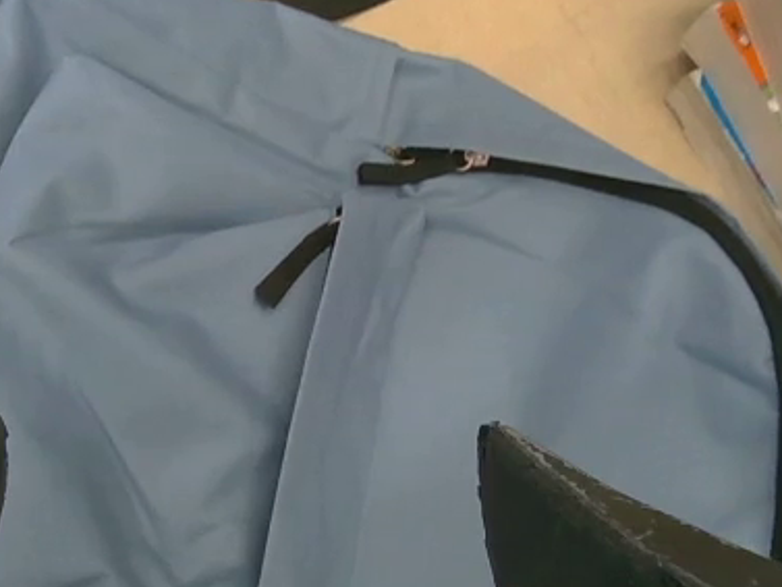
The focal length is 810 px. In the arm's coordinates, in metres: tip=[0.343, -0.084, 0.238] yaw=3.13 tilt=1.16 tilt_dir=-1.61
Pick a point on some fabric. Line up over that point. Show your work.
Fabric: at (239, 538)
Where the gripper would land: (221, 513)
Offset right in the image ≈ 0.007 m
Offset up in the image ≈ -0.010 m
Image right, in the arm's axes = (cos(yaw), sin(yaw)) = (cos(3.13), sin(3.13)) = (-1.000, 0.012)
Image up, in the arm's axes = (-sin(yaw), cos(yaw)) = (-0.012, -1.000)
Move = offset right × image right + offset up × image up = 0.007 × (-1.000, 0.012) + (-0.010) × (-0.012, -1.000) = (-0.007, 0.010) m
Target = tip + move = (0.343, -0.084) + (-0.007, 0.010) = (0.336, -0.074) m
Length of the move = √((-0.007)² + 0.010²) = 0.012 m
Lined up already (within 0.02 m)? 0.012 < 0.02, so yes
